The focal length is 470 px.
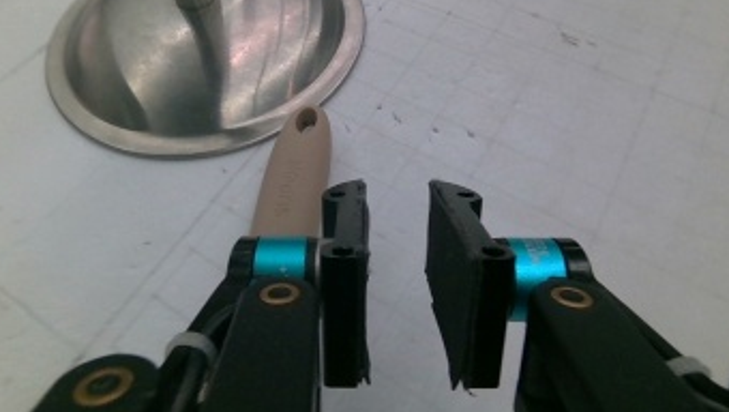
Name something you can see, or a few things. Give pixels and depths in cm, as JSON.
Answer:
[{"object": "spoon handle", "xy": [294, 177], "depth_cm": 15.9}]

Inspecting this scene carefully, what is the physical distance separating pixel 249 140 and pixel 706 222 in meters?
0.173

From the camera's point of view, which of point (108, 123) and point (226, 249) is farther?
point (108, 123)

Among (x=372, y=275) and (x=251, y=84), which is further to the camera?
(x=251, y=84)

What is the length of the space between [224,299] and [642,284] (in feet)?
0.468

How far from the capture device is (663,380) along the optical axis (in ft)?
0.173

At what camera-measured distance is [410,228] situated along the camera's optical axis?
169 mm

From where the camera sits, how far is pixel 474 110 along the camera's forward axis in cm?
19.5

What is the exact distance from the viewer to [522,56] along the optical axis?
0.686 feet

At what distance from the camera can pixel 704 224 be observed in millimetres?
169

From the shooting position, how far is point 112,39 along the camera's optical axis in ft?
0.689

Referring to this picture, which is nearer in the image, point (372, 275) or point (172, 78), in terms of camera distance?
point (372, 275)

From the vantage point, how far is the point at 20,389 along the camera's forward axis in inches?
5.58

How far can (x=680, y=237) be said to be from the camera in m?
0.166

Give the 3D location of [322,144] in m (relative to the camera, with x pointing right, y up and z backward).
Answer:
(-0.016, 0.022, -0.171)

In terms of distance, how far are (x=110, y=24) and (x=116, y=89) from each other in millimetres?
42

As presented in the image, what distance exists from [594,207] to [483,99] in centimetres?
6.2

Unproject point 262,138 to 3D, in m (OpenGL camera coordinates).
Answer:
(-0.041, 0.027, -0.186)
